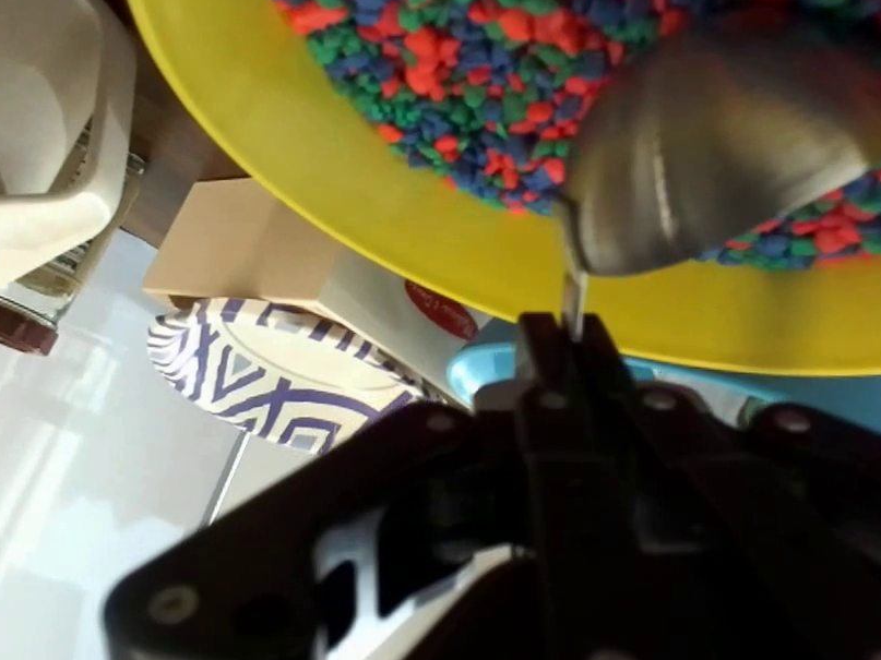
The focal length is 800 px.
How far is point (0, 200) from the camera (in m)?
0.23
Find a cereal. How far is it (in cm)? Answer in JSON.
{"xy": [453, 47], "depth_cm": 17.8}
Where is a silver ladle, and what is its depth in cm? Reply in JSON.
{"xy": [724, 124], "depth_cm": 12.8}
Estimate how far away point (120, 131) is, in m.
0.27
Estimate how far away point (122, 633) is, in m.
0.08
